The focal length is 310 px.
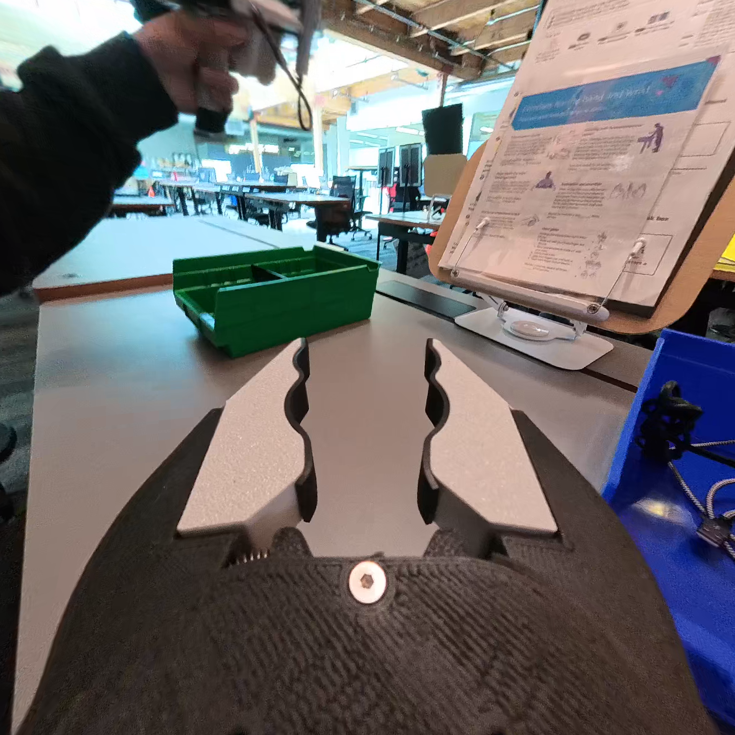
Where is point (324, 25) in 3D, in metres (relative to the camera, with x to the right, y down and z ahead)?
(-0.643, -5.057, 4.564)

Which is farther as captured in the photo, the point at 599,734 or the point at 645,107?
the point at 645,107

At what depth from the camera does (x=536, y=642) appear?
4.3 cm

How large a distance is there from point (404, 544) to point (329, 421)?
148mm

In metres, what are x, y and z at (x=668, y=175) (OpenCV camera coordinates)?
(0.339, -0.217, 0.347)

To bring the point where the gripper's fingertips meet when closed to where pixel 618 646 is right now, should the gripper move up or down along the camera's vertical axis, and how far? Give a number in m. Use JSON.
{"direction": "down", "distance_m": 0.056}

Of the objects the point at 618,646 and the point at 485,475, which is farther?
the point at 485,475

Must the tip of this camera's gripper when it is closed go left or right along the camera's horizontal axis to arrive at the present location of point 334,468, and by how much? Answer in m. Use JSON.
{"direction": "left", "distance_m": 0.030}

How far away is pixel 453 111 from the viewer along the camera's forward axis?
1.668 metres

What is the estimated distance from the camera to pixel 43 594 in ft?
0.617

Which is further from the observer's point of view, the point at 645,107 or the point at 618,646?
the point at 645,107

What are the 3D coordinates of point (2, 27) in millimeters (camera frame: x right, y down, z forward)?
(-4540, -4221, 3831)

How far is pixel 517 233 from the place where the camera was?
1.451 feet

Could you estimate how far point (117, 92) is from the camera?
0.310 m

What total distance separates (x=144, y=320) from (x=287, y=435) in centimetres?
60.2

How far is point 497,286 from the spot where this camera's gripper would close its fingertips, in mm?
348

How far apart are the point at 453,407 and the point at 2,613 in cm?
36.6

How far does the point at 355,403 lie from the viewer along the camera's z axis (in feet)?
1.188

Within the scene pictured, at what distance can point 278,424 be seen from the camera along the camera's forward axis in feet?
0.278

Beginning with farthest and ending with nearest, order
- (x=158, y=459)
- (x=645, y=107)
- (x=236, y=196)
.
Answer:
(x=236, y=196) → (x=645, y=107) → (x=158, y=459)

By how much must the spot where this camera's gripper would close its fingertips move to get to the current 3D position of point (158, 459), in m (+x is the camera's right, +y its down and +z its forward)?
(-0.190, 0.098, 0.128)

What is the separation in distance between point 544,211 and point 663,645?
0.498 metres

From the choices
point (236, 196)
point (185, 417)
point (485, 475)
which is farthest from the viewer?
point (236, 196)

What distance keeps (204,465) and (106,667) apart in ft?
0.119

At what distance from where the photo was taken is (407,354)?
473mm

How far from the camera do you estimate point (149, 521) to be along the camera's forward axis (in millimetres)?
62

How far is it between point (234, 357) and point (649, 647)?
0.458 metres
